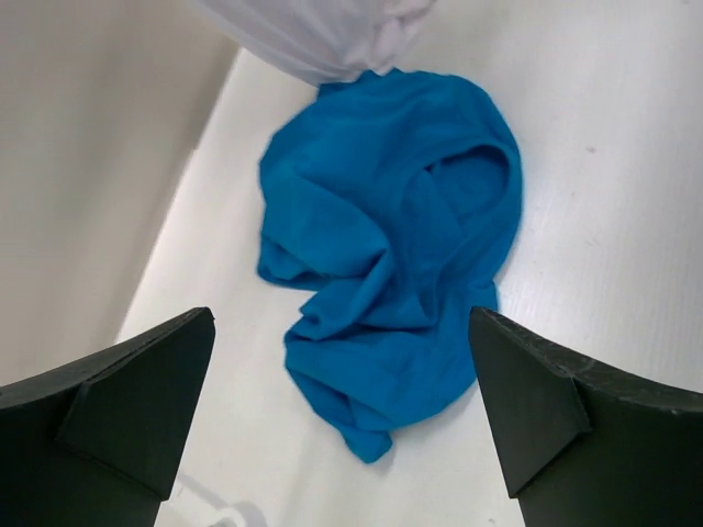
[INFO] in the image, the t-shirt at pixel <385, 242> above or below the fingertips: above
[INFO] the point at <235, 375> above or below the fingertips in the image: below
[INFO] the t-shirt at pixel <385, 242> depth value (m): 0.37
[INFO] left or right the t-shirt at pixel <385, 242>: right
